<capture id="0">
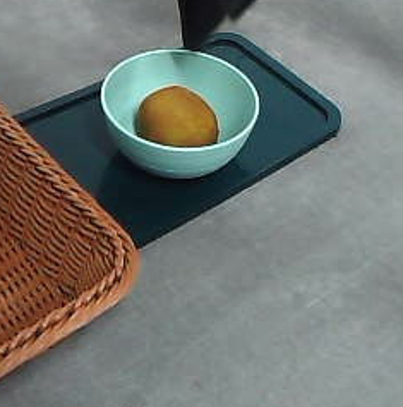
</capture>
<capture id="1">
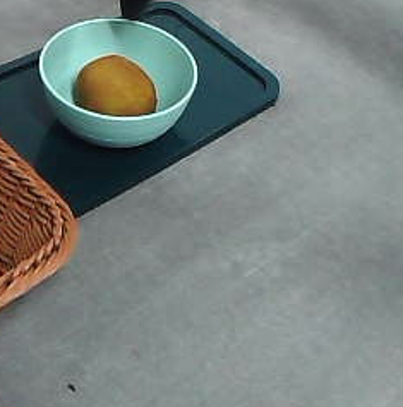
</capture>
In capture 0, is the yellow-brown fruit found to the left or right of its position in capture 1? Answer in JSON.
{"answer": "right"}

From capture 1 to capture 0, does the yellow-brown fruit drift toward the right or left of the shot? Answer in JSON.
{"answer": "right"}

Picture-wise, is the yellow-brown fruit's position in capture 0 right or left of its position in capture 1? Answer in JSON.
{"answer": "right"}

